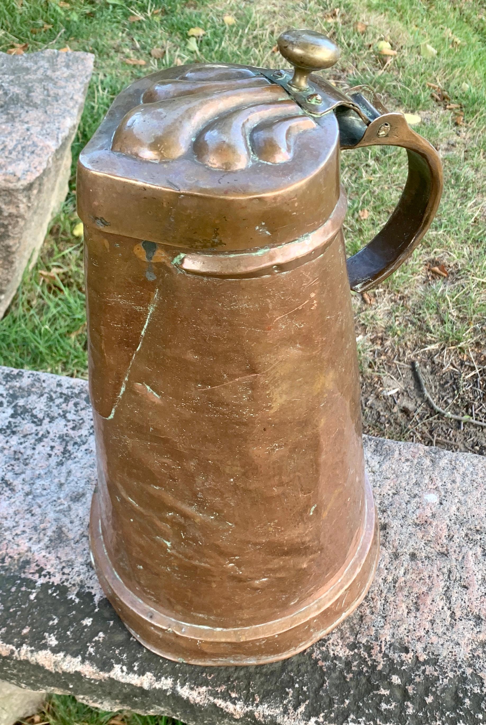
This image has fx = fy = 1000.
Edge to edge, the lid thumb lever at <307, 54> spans 0.029 metres.
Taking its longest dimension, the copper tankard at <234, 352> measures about 0.321 metres.
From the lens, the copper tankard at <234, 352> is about 0.488 metres away.
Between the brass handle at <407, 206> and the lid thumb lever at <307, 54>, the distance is 0.145 metres.
